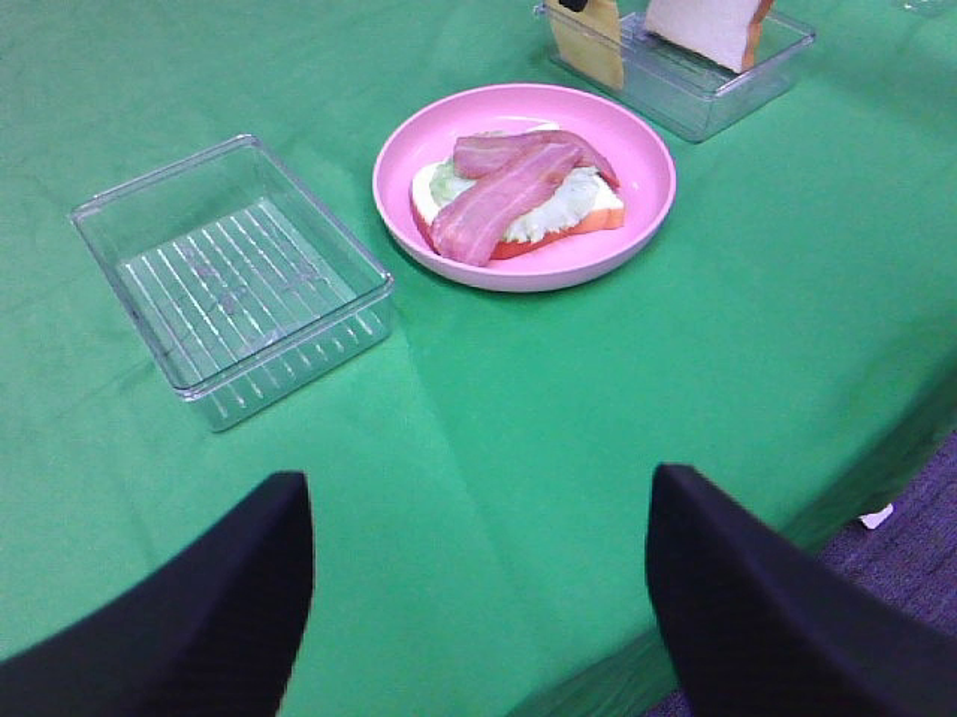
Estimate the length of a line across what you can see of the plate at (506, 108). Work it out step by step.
Actual size ≈ 20.8 cm
Edge pixels: (373, 187), (675, 187)
Size in the image = 675 − 373 = 302 px
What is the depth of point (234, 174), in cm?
53.3
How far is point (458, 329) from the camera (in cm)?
46.5
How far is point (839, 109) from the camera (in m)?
0.602
